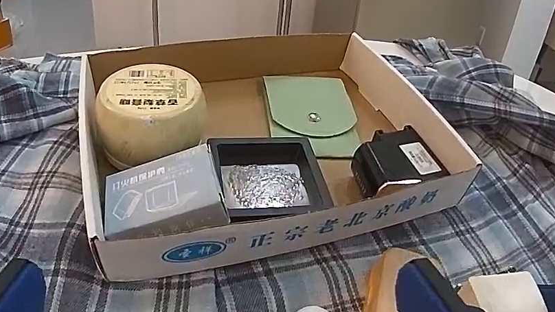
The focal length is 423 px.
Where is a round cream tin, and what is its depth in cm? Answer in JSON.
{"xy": [151, 116], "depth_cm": 24.4}
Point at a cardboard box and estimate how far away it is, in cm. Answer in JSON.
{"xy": [278, 236], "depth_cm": 21.3}
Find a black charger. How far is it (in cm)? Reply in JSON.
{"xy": [398, 164], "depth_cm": 25.1}
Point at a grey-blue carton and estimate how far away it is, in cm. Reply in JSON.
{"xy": [165, 198], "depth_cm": 21.6}
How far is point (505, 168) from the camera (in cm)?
29.9
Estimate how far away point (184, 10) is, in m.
1.71
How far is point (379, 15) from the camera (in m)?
1.30
